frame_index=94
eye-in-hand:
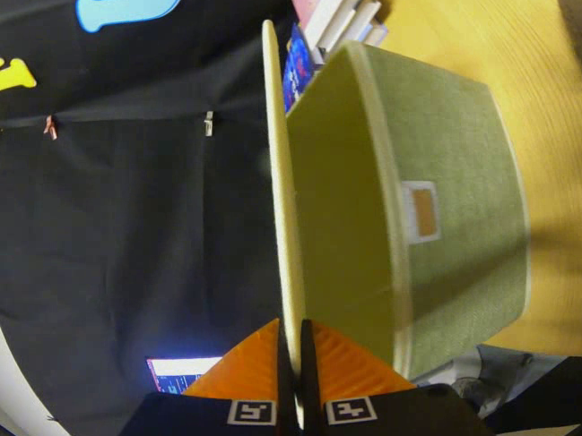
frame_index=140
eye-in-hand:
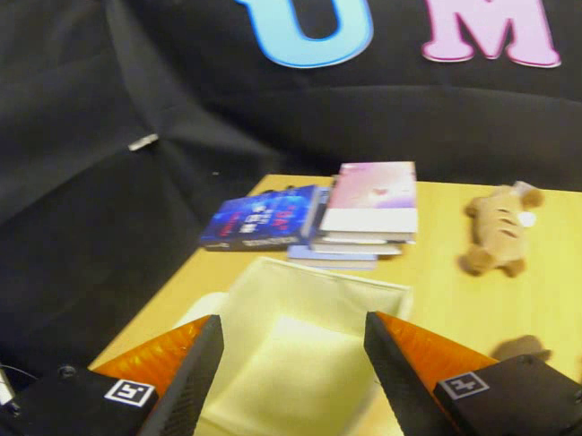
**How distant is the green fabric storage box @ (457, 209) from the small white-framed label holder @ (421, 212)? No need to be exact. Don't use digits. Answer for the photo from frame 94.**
thirty-eight millimetres

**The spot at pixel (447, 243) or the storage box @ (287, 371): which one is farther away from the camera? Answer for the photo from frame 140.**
the spot at pixel (447, 243)

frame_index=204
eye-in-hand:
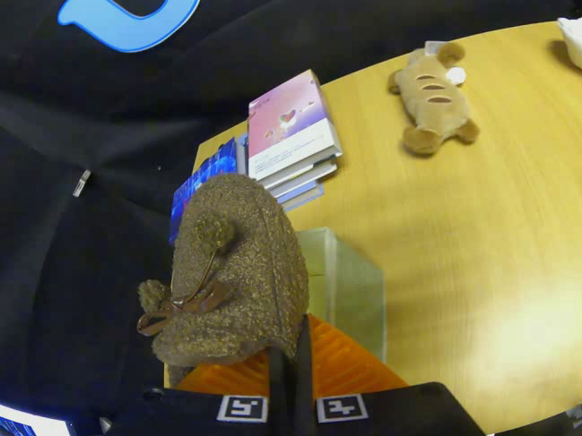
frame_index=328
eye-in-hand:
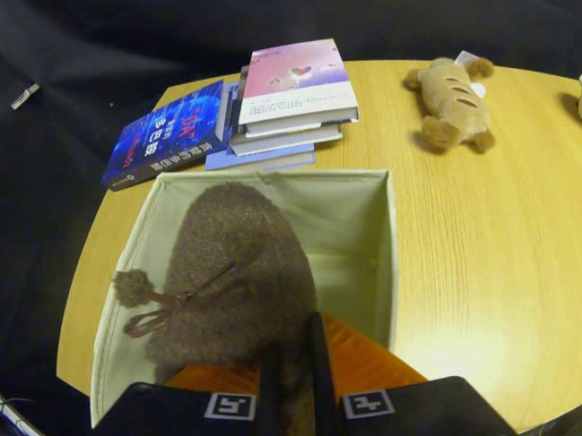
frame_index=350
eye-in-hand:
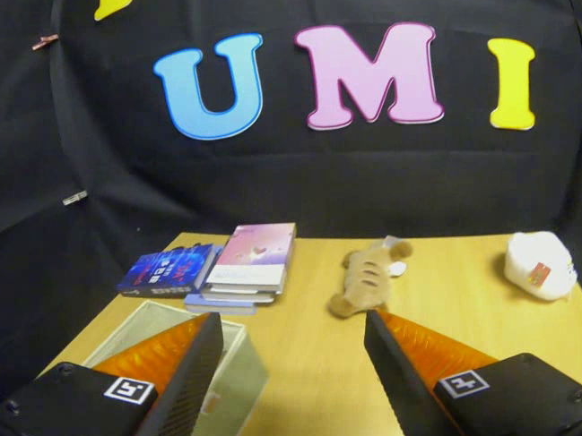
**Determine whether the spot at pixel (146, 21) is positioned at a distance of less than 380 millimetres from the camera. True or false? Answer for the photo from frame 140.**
false

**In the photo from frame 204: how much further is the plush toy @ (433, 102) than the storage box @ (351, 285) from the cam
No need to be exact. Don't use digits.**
ninety-six millimetres

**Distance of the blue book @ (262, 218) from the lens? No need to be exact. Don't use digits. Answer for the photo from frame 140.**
five hundred ninety-eight millimetres

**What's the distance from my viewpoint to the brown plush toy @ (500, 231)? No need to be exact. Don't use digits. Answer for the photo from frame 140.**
three hundred ninety-eight millimetres

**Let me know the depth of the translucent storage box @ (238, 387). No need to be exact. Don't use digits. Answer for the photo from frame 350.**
three hundred thirty-eight millimetres

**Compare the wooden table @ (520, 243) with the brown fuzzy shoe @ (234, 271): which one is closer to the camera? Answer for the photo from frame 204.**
the brown fuzzy shoe

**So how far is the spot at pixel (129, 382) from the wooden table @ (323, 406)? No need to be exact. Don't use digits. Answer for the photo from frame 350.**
four hundred twenty-five millimetres

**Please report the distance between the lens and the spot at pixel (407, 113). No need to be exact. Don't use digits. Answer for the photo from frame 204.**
four hundred seventy millimetres

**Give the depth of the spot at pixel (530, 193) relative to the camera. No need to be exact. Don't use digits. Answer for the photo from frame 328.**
three hundred twenty-one millimetres

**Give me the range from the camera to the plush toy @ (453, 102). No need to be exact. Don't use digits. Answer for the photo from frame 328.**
three hundred fifty-one millimetres

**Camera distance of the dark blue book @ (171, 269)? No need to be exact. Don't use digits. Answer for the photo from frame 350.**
six hundred eighty millimetres

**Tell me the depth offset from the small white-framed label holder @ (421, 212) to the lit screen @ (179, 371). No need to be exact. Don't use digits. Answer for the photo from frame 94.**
six hundred sixty-two millimetres

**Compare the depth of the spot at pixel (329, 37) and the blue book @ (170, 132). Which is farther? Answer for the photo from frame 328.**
the spot at pixel (329, 37)

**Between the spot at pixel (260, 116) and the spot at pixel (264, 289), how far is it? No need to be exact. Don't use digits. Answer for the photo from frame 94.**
seven hundred nineteen millimetres

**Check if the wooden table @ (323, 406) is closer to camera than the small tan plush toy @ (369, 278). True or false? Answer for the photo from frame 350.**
true

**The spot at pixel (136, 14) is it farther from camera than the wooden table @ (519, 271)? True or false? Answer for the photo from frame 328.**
true

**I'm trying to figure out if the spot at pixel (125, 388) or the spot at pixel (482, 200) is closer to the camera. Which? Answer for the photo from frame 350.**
the spot at pixel (125, 388)

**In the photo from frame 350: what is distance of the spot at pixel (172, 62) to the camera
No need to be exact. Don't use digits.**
six hundred seventy-nine millimetres

